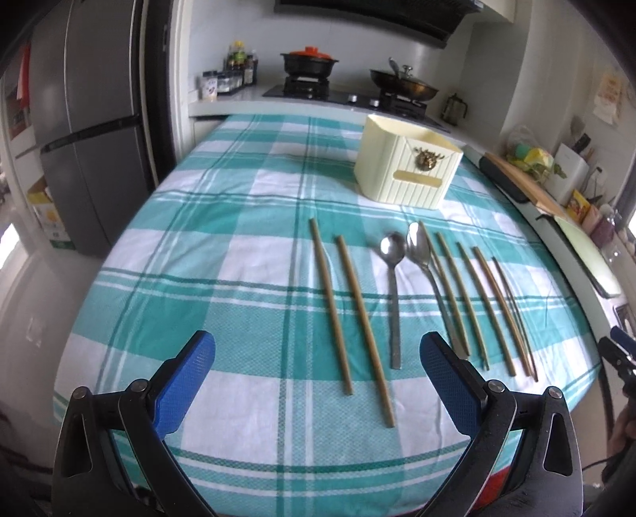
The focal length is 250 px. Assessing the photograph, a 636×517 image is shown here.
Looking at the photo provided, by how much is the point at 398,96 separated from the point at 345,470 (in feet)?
3.854

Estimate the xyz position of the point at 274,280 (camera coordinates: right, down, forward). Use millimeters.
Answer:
(-45, 18, 260)

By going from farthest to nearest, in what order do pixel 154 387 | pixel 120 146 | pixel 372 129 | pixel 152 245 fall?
pixel 120 146 → pixel 372 129 → pixel 152 245 → pixel 154 387

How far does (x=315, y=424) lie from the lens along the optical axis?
0.164 meters

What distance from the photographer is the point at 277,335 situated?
0.217 meters

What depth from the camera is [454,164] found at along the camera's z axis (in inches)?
13.56

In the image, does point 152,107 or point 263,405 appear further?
point 152,107

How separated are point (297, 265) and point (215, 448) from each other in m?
0.206

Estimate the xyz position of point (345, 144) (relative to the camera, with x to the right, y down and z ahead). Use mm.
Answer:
(77, -309, 582)

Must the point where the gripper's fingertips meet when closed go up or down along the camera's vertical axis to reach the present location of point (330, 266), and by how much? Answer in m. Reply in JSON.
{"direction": "up", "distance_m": 0.031}

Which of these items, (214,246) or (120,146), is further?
(120,146)

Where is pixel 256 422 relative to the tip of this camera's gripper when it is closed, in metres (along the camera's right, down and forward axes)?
(-0.046, 0.089, 0.027)

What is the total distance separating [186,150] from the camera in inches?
28.22

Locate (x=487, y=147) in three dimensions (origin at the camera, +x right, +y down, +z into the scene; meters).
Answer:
(0.795, -0.534, 0.837)

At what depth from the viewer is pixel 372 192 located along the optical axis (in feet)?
1.285

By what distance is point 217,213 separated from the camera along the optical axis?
1.062 ft

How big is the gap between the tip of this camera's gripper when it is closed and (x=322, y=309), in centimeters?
11.3

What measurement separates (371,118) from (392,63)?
0.485 metres

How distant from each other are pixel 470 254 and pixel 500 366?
7.70 inches

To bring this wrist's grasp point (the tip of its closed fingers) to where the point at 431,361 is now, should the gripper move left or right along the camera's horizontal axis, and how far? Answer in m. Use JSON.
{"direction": "right", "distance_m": 0.052}

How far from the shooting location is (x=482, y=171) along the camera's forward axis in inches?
25.73

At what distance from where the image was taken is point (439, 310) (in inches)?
10.15

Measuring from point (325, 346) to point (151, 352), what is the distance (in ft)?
0.540

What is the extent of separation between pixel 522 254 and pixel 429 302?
0.329 m

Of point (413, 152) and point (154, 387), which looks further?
point (413, 152)

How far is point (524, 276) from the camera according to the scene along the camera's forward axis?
13.06 inches

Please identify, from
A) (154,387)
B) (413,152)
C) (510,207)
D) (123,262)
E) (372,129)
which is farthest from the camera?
(510,207)
